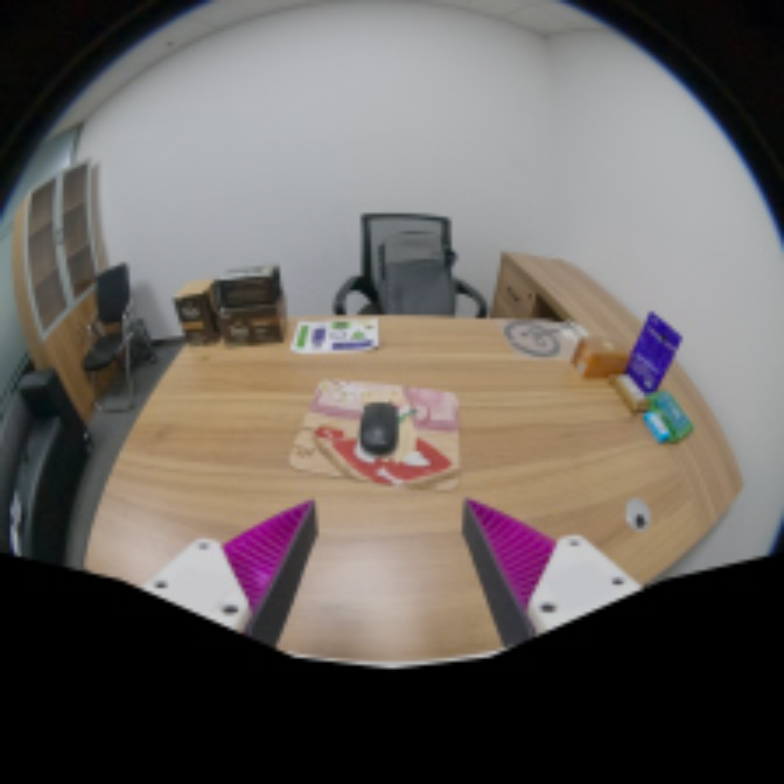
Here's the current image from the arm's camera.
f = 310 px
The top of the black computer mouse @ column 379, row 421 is 1.1 inches above the work surface.
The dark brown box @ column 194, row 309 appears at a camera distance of 23.3 inches.
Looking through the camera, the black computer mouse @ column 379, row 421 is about 18.8 inches away.
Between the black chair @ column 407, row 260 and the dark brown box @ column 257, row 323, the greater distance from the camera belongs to the black chair.
